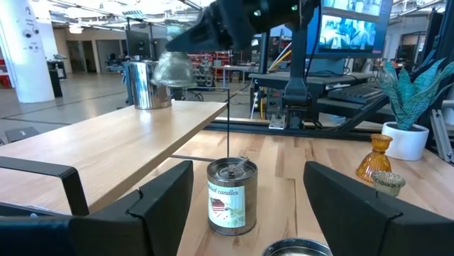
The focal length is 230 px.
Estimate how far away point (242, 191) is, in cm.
30.4
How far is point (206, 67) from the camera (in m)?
3.764
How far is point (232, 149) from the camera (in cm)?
59.0
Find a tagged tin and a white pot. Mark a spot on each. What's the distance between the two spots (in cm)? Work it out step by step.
Tagged tin: pixel (232, 177), depth ≈ 31.1 cm
White pot: pixel (407, 146), depth ≈ 55.9 cm
Gap across the image ≈ 43.5 cm
Depth gap = 55.9 - 31.1 = 24.8 cm
Distance = √(gap across the image² + depth gap²) = √(43.5² + 24.8²) = 50.1 cm
